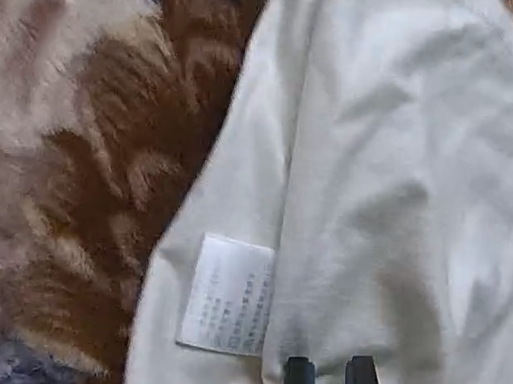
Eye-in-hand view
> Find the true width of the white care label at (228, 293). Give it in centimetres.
~2.0 cm.
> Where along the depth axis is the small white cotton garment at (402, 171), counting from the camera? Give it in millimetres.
~126 mm.
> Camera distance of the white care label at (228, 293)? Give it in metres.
~0.118 m.
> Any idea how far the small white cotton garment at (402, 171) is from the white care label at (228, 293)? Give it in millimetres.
~54 mm.
